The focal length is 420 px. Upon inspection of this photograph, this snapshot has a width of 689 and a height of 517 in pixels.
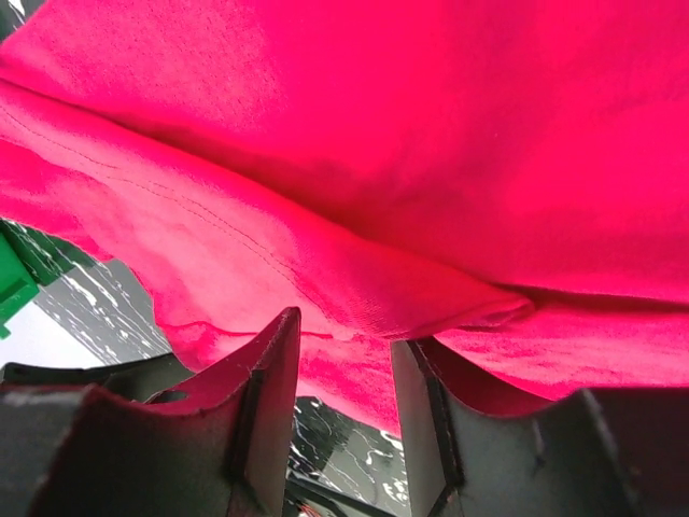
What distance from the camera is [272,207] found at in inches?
5.14

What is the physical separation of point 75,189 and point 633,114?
8.26 inches

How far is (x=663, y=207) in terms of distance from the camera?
8.5 centimetres

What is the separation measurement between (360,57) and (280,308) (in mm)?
113

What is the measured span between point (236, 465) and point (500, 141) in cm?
8.3

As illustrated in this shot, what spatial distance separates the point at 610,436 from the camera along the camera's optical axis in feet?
0.10

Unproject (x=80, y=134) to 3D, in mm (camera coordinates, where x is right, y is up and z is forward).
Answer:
(-97, 47, 151)

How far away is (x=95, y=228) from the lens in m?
0.21

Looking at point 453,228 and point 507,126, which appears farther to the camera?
point 453,228

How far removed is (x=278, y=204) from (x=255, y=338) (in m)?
0.04

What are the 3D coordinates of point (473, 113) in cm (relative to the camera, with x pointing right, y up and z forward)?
(2.7, 3.3, 9.2)

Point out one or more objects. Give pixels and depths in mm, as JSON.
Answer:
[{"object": "red shirt", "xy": [377, 129], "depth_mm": 105}]

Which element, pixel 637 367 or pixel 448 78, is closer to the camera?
pixel 448 78

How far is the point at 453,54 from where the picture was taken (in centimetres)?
8.6

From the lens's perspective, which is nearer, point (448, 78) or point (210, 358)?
point (448, 78)

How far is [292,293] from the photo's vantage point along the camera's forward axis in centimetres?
16.8

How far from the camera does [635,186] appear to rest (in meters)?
0.09

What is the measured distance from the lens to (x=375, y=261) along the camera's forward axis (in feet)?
0.41
